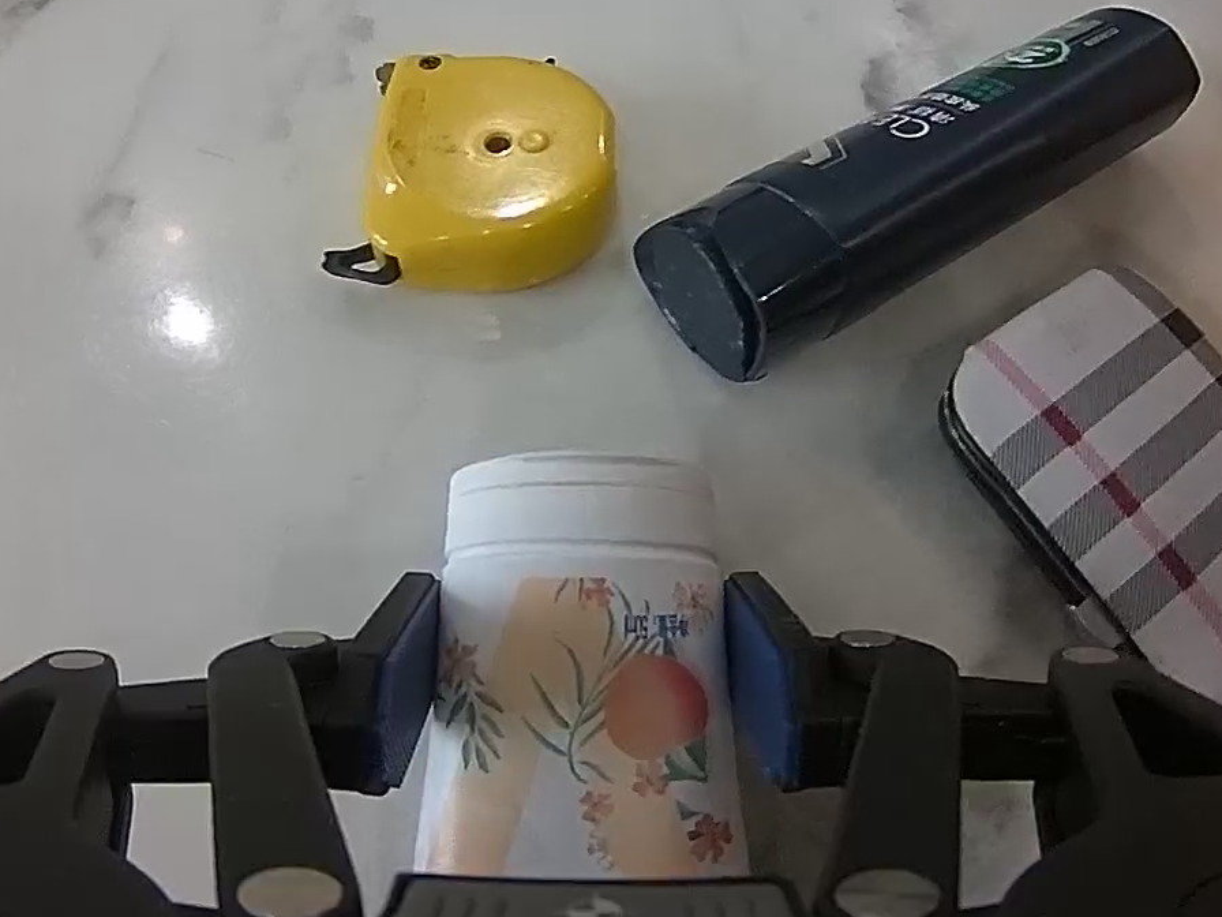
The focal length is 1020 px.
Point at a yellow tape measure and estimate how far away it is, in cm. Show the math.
Pixel: (494, 183)
Opposite edges: (367, 168), (616, 181)
Apparent size = sqrt((616 - 367)^2 + (181 - 168)^2) = 249 px
Physical size ≈ 4.8 cm
Distance = focal length * physical size / apparent size = 1020 * 4.8 / 249 = 19.7 cm
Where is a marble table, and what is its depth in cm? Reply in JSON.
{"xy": [44, 60], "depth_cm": 24.3}
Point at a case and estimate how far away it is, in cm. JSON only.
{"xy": [1189, 511], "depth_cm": 15.0}
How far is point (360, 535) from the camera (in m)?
0.173
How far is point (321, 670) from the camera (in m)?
0.099
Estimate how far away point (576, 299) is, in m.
0.198
